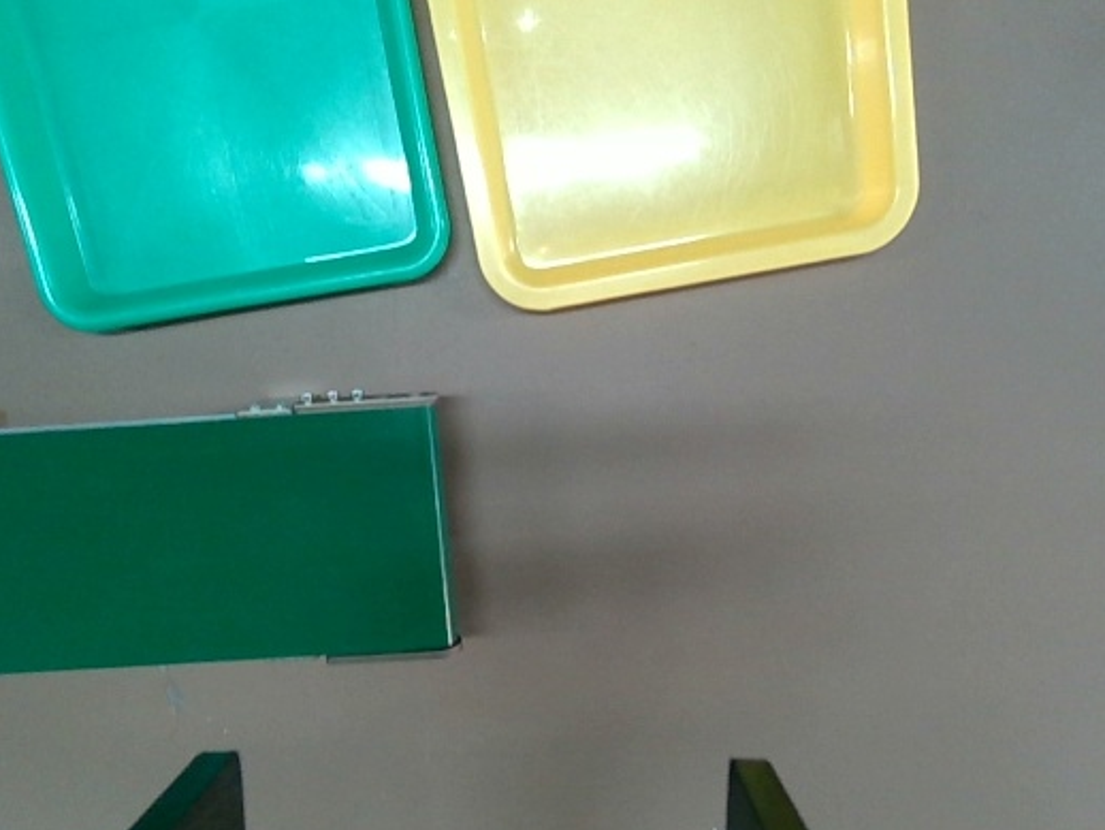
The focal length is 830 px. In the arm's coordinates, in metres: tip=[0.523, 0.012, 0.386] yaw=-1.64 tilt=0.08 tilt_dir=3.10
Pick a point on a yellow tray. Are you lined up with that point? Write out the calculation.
Yellow tray: at (673, 124)
Where the gripper would land: (523, 452)
Offset right in the picture ≈ 0.095 m
Offset up in the picture ≈ 0.203 m
Picture right, in the arm's axes = (cos(yaw), sin(yaw)) = (cos(-1.64), sin(-1.64)) = (-0.069, -0.998)
Picture up, in the arm's axes = (-sin(yaw), cos(yaw)) = (0.998, -0.069)
Move = offset right × picture right + offset up × picture up = 0.095 × (-0.069, -0.998) + 0.203 × (0.998, -0.069) = (0.196, -0.109) m
New position = tip + move = (0.523, 0.012) + (0.196, -0.109) = (0.719, -0.097) m
Length of the move = √(0.196² + (-0.109)²) = 0.224 m
Lined up (within 0.02 m)? 0.224 ≥ 0.02, so no
